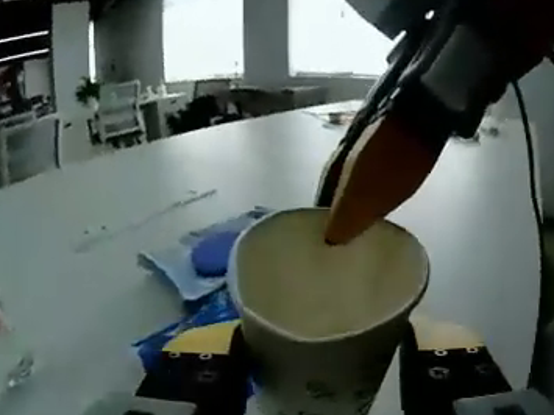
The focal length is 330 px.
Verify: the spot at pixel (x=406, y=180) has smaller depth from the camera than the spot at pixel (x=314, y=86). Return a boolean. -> true
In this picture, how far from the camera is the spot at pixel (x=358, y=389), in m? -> ~0.091m
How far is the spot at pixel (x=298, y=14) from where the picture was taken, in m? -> ~2.639m
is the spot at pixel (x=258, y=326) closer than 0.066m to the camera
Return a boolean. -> false
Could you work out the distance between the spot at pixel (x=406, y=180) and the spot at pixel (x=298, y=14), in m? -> ~3.059m
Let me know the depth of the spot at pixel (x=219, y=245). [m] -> ~0.427m
